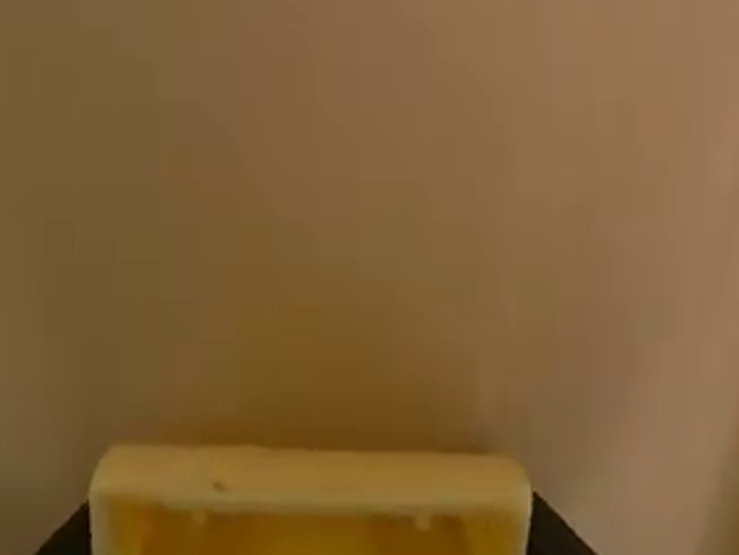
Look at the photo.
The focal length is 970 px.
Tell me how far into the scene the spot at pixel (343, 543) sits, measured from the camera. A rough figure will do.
I'd say 8 cm.
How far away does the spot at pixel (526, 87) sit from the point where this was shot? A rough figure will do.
Estimated at 8 cm.
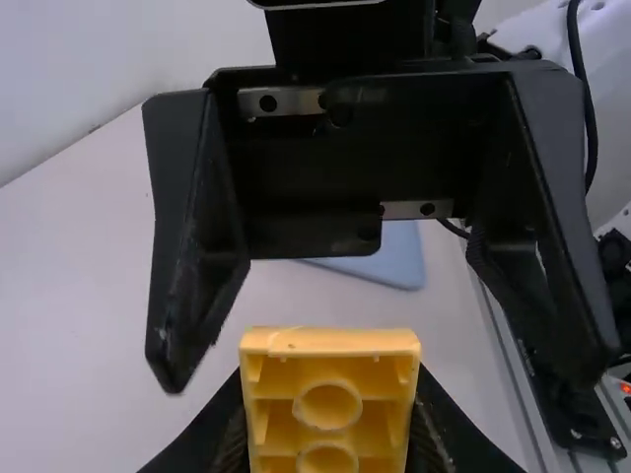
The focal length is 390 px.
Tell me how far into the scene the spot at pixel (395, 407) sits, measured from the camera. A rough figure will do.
I'd say 7 cm.
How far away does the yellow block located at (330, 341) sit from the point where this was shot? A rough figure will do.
Estimated at 7 cm.
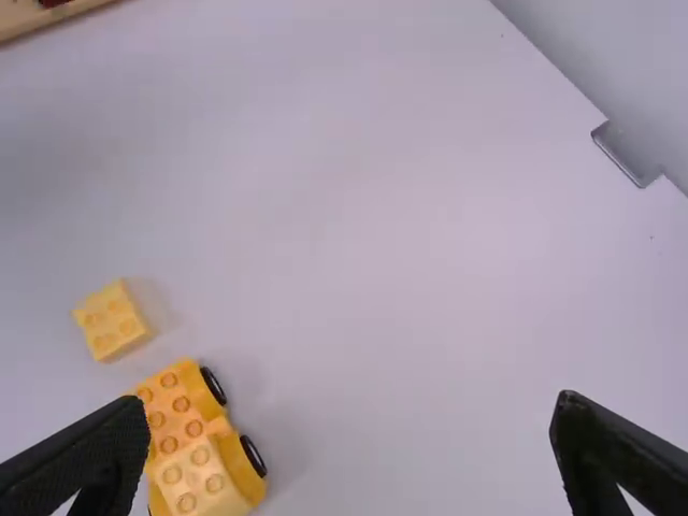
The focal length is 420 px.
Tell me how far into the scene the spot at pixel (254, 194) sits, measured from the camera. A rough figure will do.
I'd say 32 cm.
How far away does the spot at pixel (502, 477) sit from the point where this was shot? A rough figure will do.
Estimated at 27 cm.
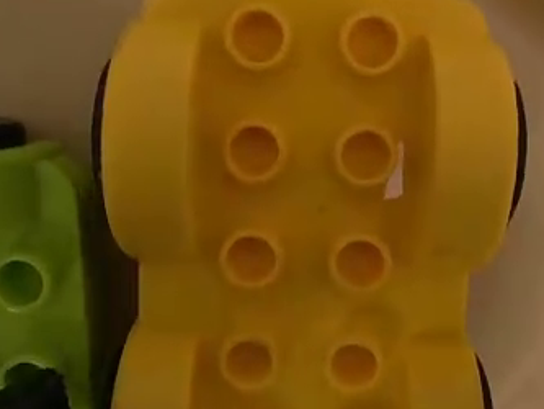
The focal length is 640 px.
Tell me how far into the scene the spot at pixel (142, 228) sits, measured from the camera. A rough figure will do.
I'd say 9 cm.
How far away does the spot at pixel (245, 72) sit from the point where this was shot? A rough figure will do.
Estimated at 9 cm.
